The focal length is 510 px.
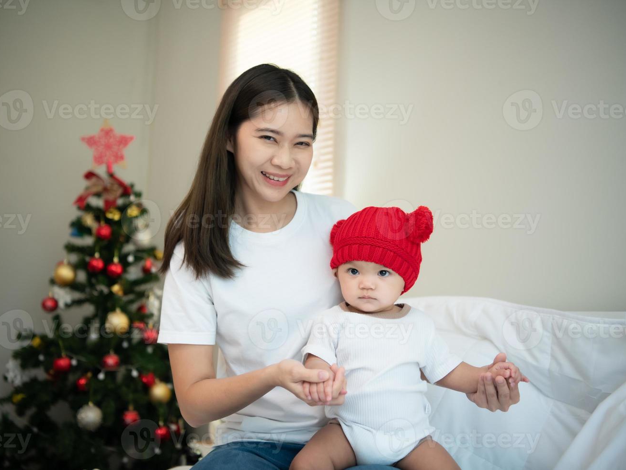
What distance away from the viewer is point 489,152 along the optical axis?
2.03 m

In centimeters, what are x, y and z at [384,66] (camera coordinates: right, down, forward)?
(35, -81, 249)

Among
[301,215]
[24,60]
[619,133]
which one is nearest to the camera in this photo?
[301,215]

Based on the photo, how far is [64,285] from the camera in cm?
275

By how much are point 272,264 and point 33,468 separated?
2.55m

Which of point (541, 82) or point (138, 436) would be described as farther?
point (138, 436)

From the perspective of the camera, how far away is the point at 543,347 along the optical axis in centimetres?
144

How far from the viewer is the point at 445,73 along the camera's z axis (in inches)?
87.3

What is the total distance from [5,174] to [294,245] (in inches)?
107

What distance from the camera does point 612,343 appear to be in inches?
50.9

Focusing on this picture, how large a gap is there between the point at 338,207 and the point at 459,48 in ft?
3.64

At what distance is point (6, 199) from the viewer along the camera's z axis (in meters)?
3.24

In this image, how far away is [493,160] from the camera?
6.62 ft

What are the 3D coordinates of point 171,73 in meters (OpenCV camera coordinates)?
(-1.10, -1.25, 3.96)

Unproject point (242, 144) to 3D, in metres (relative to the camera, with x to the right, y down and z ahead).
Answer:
(-0.18, -0.23, 1.30)

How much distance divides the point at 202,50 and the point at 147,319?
1994mm

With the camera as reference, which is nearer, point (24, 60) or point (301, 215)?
point (301, 215)

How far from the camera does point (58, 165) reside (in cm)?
347

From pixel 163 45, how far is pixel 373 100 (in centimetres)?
229

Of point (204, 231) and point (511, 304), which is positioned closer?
point (204, 231)

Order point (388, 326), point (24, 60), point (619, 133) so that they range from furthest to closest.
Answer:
point (24, 60)
point (619, 133)
point (388, 326)

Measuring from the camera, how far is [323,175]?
2.78 meters

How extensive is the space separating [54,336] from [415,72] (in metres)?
2.24
